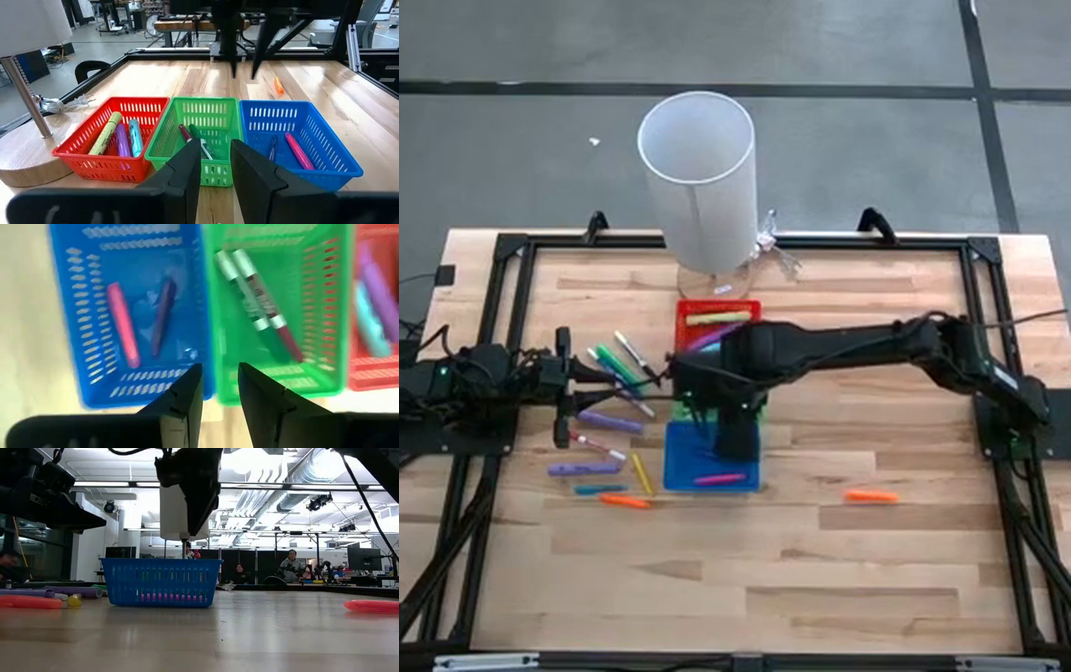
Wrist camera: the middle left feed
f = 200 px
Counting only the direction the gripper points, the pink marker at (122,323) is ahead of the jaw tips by 10.1 cm.
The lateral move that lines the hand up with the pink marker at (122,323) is 9.1 cm left.
